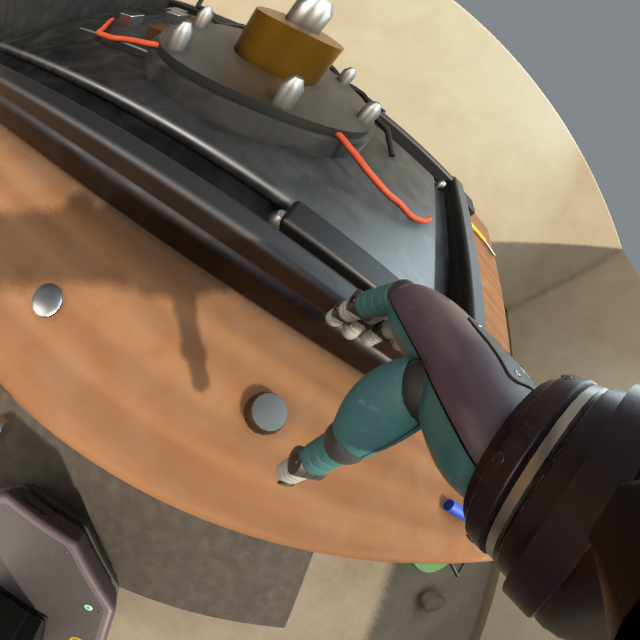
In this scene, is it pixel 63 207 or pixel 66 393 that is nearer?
pixel 66 393

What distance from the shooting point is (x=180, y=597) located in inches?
22.40

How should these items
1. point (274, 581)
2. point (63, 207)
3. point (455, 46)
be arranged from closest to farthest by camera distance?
point (63, 207) < point (274, 581) < point (455, 46)

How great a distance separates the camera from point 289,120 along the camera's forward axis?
0.899ft

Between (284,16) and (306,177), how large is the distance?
299 mm

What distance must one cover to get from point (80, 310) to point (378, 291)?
239 millimetres

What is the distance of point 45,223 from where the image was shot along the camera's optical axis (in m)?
0.186

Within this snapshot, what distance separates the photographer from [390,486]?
0.961 feet

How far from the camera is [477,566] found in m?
1.283

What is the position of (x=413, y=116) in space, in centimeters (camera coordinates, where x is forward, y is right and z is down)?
(170.9, 68.9, -149.9)

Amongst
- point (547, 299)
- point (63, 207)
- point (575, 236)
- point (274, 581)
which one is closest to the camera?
point (63, 207)

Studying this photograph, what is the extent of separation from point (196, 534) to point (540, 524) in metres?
1.051

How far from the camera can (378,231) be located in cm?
33.4

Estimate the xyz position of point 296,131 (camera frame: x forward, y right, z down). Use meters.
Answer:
(0.282, -0.027, -0.213)

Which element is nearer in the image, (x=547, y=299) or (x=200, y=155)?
(x=200, y=155)

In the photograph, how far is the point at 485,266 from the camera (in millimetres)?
761

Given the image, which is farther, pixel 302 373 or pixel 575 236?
pixel 575 236

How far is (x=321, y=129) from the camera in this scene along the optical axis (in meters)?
0.299

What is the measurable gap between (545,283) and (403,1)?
2787 mm

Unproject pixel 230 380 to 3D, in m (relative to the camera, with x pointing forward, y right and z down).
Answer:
(0.248, -0.080, 0.054)

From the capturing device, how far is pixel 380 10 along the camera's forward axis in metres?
1.123

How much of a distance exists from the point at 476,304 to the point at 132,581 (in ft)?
3.897

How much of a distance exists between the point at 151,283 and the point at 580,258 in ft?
10.551
